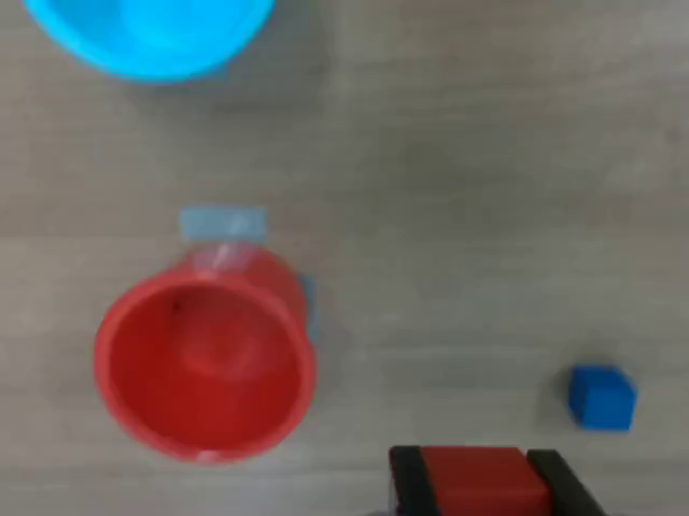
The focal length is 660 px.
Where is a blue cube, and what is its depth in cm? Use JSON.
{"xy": [601, 391], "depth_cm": 33.8}
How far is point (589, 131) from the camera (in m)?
0.322
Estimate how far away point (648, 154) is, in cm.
32.5
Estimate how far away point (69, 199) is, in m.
0.338
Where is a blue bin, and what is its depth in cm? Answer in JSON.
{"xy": [137, 40], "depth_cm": 29.6}
